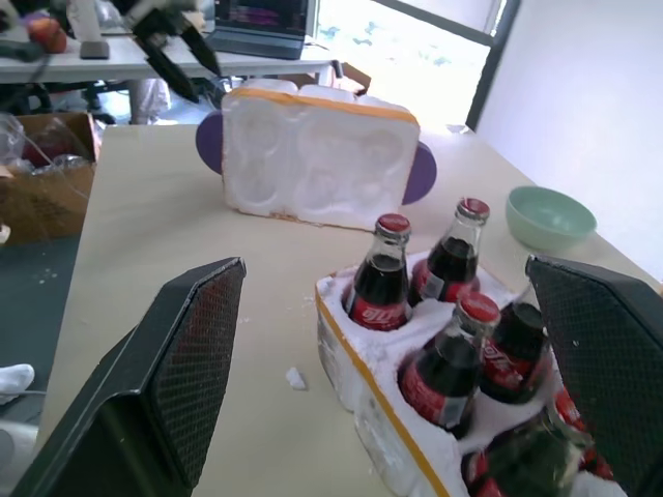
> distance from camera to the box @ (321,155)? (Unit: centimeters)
The box @ (321,155) sits about 54.2 cm away.
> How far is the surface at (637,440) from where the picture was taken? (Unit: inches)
About 2.6 in from the camera.
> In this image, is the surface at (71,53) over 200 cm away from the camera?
no
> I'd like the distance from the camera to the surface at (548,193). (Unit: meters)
0.676 m or so.
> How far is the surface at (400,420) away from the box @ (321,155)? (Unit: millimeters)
Around 357 mm, point to point.
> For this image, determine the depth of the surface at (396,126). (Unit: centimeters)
51.4 cm.
